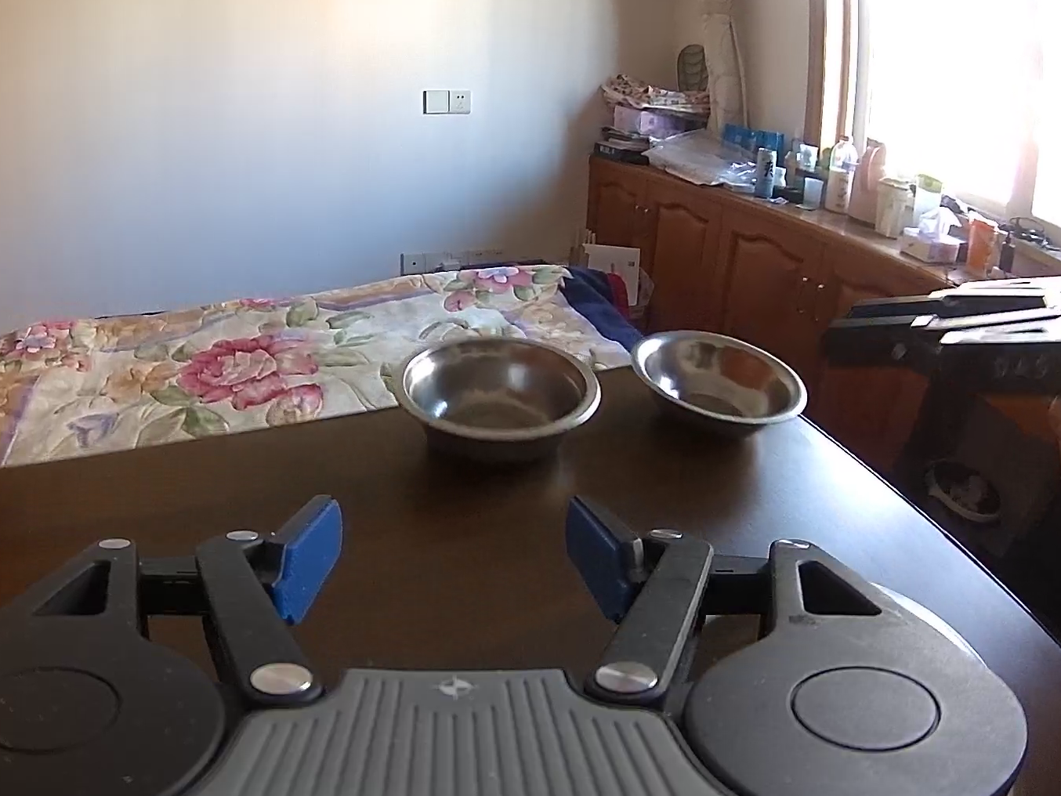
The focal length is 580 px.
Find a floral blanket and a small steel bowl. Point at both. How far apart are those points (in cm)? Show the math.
Floral blanket: at (62, 389), depth ≈ 89.1 cm
Small steel bowl: at (489, 399), depth ≈ 40.7 cm
Gap in the image plane ≈ 74.9 cm
Depth gap = 89.1 − 40.7 = 48.4 cm
Total distance = √(gap in the image plane² + depth gap²) = √(74.9² + 48.4²) = 89.2 cm
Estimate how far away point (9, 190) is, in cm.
150.4
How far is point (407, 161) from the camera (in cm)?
194.7
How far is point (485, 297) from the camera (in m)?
1.308
